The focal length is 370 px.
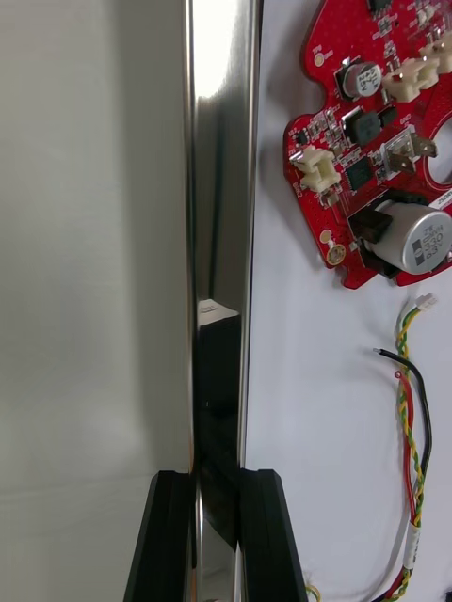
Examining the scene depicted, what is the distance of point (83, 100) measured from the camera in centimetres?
7.8

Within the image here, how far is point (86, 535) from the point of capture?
120 mm

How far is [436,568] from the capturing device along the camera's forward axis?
0.189 m

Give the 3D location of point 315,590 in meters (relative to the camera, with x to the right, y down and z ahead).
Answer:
(0.044, 0.129, 0.164)

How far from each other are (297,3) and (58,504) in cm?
14.9

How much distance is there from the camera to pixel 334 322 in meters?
0.116

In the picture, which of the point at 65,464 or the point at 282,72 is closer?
the point at 282,72

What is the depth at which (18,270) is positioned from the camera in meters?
0.086

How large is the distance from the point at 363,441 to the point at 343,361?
0.039 metres

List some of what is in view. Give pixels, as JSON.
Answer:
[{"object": "circuit board", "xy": [386, 160]}]

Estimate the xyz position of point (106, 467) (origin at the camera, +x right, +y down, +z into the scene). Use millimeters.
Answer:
(-34, 51, 112)

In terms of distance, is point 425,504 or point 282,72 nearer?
point 282,72

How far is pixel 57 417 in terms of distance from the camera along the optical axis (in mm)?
102

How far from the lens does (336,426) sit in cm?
13.3

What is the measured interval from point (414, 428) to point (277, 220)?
106mm

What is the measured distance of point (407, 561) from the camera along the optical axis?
0.583 ft

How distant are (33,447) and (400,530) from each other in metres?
0.163
